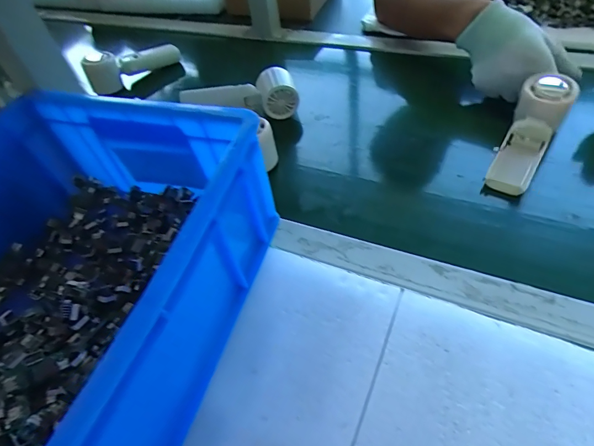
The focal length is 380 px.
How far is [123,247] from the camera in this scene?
358 millimetres

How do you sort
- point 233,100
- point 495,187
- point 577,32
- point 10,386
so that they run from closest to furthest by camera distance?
point 10,386 < point 495,187 < point 233,100 < point 577,32

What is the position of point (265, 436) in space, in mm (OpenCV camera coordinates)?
(-22, 151, 265)

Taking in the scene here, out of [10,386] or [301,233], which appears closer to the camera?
[10,386]

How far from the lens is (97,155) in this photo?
38.8cm

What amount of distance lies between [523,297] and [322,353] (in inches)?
7.50

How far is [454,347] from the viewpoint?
285mm

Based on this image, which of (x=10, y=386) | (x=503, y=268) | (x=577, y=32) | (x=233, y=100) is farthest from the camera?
(x=577, y=32)

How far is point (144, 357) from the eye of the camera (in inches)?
8.05

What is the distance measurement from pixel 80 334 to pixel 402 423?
0.245 m

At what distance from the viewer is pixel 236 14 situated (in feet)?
2.747

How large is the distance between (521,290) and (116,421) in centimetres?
33.5

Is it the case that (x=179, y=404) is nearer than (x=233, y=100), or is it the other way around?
(x=179, y=404)

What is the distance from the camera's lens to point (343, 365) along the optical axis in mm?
288

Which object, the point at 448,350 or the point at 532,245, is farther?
the point at 532,245

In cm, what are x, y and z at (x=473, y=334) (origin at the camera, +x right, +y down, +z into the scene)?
(13.5, 8.5, 28.8)

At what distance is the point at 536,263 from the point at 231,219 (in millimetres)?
292

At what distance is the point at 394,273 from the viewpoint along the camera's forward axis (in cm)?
36.5

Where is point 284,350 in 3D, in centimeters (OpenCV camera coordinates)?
(-1.0, 10.3, 30.3)

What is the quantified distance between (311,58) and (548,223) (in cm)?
60.8

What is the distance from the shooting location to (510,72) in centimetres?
48.3

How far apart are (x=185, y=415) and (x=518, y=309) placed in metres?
0.288

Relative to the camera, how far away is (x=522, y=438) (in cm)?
24.5
